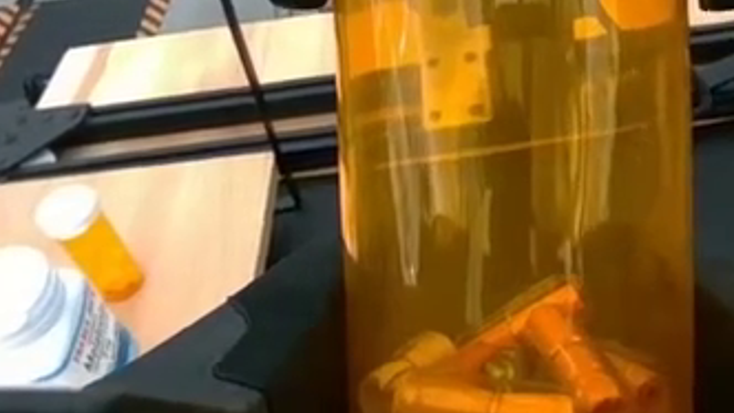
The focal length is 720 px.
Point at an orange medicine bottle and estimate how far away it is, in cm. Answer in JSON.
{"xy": [514, 171], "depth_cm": 6.7}
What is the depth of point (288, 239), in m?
0.429
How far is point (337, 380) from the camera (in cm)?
7.9
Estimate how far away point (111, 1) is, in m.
2.315
